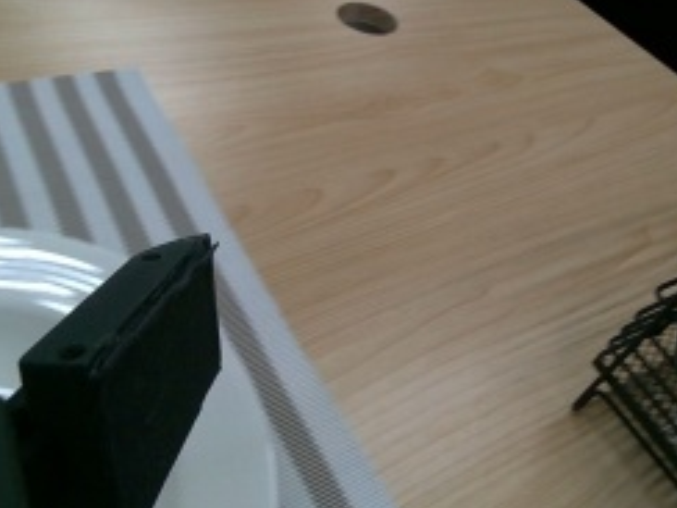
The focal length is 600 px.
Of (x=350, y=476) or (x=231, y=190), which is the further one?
(x=231, y=190)

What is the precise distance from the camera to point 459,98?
415 millimetres

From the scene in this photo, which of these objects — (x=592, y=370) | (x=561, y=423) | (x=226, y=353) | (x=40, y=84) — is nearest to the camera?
(x=226, y=353)

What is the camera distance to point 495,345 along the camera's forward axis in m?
0.280

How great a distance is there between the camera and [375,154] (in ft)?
1.174

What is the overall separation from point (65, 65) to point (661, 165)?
392 mm

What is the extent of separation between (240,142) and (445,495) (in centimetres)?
21.6

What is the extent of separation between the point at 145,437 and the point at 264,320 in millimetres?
194

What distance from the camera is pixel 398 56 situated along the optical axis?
1.431 ft

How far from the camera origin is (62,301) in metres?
0.225

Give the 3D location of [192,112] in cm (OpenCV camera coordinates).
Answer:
(-8.3, -8.2, 35.5)

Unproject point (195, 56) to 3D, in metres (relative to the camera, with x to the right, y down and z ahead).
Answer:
(-0.091, -0.127, 0.392)

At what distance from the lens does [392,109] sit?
391mm

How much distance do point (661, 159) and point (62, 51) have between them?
15.80 inches

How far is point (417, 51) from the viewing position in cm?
44.7

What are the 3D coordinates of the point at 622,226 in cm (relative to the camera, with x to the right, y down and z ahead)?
(17.4, -1.7, 35.2)

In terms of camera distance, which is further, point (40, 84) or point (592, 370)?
point (40, 84)

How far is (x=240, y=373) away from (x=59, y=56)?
25.7 centimetres

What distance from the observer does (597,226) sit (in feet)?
1.142

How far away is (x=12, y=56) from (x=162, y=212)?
151 mm

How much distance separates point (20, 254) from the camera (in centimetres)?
23.1

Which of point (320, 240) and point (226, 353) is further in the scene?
point (320, 240)

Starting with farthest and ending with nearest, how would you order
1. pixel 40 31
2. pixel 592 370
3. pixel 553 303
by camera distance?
pixel 40 31, pixel 553 303, pixel 592 370
